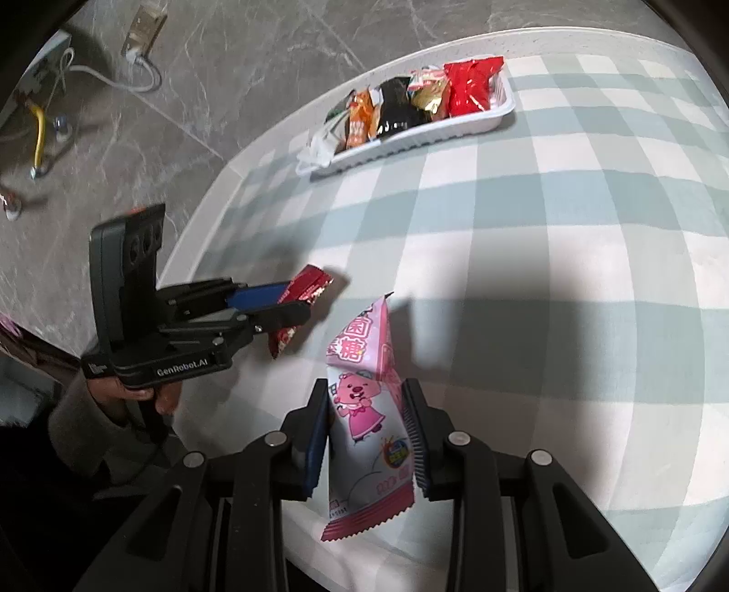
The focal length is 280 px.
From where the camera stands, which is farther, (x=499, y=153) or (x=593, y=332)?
(x=499, y=153)

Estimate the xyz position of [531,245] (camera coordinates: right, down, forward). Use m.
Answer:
(0.103, -0.043, 0.150)

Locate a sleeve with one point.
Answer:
[91, 410]

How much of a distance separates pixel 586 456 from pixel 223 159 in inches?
32.36

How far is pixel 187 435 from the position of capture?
0.970 feet

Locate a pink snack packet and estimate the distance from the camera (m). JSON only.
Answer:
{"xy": [367, 410], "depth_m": 0.091}

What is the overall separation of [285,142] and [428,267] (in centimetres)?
48.0

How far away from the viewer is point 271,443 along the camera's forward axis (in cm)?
7.1

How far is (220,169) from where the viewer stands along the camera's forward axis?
574 millimetres

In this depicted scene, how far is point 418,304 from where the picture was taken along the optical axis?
183 mm

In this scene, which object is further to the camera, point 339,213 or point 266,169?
point 266,169

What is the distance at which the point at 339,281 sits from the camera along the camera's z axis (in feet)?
0.769

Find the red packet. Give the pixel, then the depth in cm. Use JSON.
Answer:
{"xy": [305, 291], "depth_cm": 21.5}

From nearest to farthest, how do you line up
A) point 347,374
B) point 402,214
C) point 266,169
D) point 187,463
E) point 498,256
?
point 187,463, point 347,374, point 498,256, point 402,214, point 266,169

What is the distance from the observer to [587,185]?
13.4 cm

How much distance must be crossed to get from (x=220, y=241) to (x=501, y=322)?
0.490 m

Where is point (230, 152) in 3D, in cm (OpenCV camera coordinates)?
(-33.4, -40.1, 55.0)

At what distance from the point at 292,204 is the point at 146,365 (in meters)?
0.285

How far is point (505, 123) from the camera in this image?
195mm

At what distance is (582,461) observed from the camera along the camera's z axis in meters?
0.092
